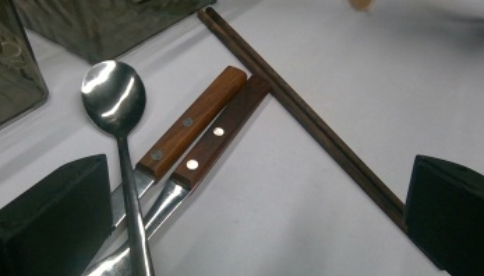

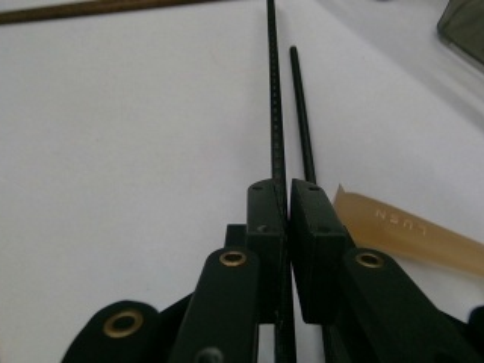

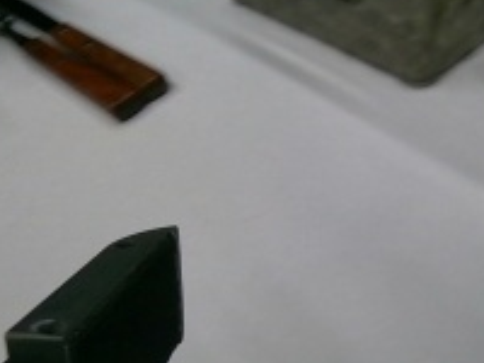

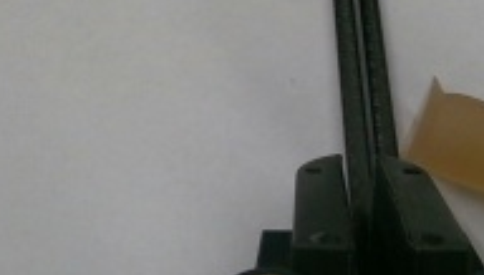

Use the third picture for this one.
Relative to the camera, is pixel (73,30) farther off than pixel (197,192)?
yes
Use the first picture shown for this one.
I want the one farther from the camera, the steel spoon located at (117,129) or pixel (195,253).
the steel spoon located at (117,129)
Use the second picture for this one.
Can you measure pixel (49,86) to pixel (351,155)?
177 millimeters
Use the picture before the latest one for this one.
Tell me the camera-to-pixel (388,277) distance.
169 millimeters
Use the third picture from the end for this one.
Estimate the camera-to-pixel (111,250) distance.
144 millimeters
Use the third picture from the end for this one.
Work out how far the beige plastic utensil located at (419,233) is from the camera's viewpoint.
122 millimeters
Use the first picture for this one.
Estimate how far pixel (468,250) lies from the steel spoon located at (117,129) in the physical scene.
156 millimeters
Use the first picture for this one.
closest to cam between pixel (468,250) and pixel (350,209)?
pixel (468,250)
